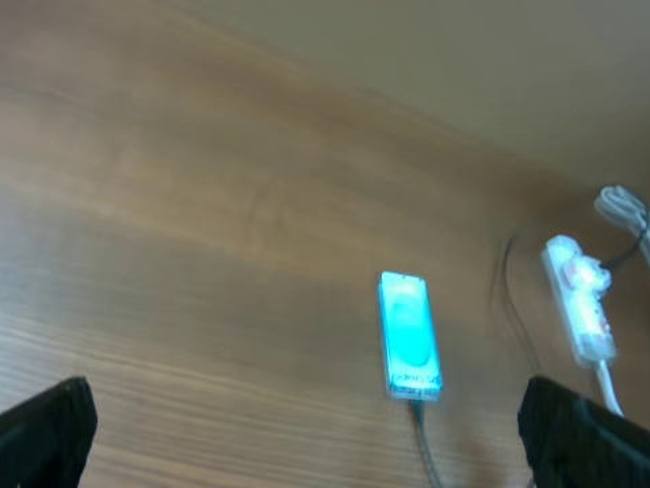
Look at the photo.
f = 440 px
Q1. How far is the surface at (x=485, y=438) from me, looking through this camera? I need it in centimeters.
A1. 50.5

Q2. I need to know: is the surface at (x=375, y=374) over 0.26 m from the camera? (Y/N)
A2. Y

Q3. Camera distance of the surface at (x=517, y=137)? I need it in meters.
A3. 0.819

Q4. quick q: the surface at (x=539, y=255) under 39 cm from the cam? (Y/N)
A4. N

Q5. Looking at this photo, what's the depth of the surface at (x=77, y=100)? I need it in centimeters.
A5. 49.1

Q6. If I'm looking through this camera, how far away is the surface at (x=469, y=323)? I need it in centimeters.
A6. 58.4

